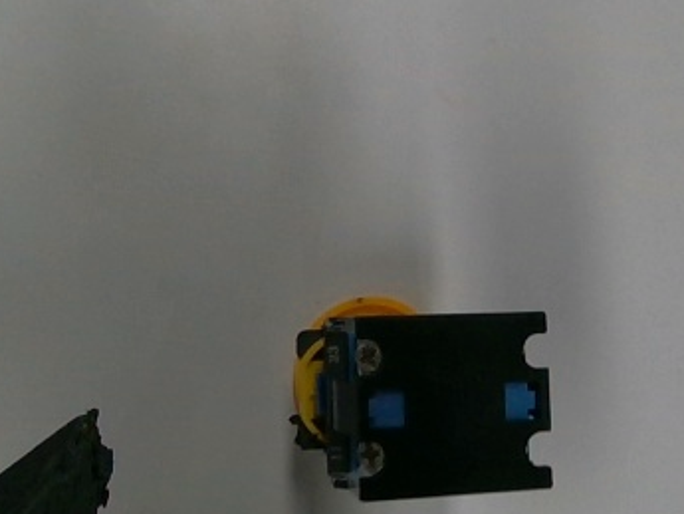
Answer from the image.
Input: Fingertips to the yellow button: how far? [centimetres] Just the number.
Output: 2.2
